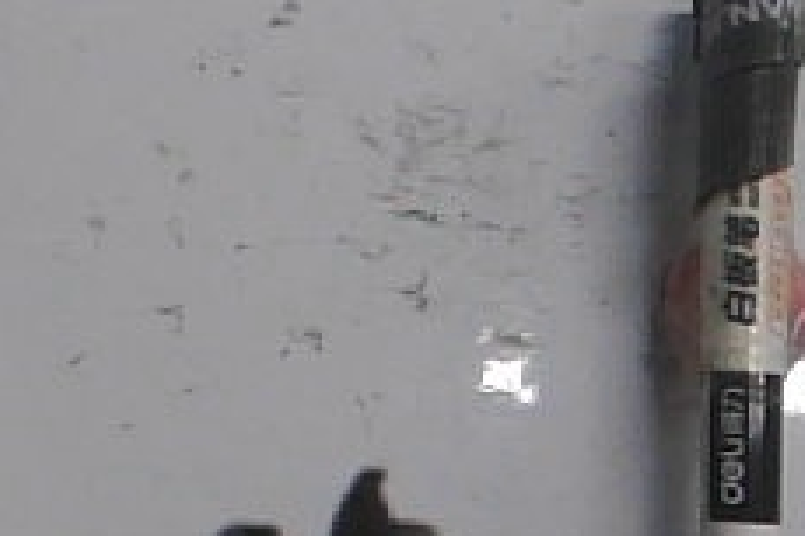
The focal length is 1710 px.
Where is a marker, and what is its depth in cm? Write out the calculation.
Location: (747, 8)
Edge pixels: (701, 325), (789, 325)
Apparent size = 789 - 701 = 88 px
Actual size ~ 1.6 cm
Depth = focal length * actual size / apparent size = 1710 * 1.6 / 88 = 31.1 cm
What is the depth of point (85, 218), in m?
0.36
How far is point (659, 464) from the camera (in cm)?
35.0
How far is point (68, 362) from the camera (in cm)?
35.5
